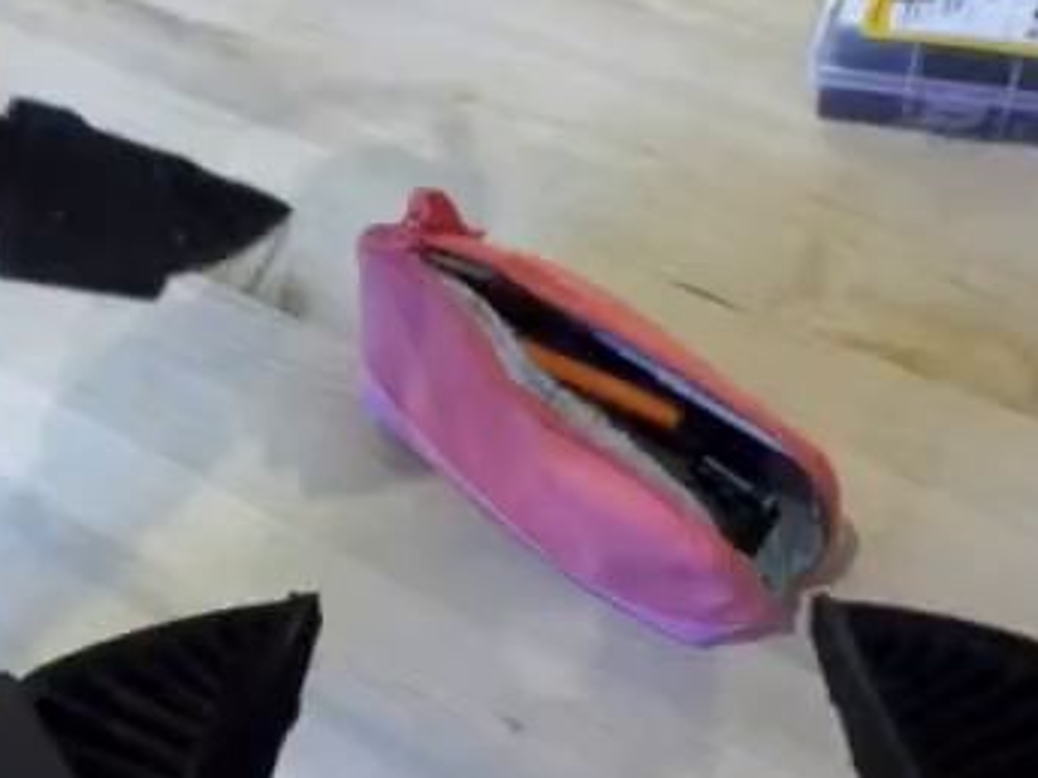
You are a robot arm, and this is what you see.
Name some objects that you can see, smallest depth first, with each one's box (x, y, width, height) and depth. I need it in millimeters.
- pink pencil case: [359, 190, 483, 452], 407 mm
- orange pen: [522, 338, 160, 93], 411 mm

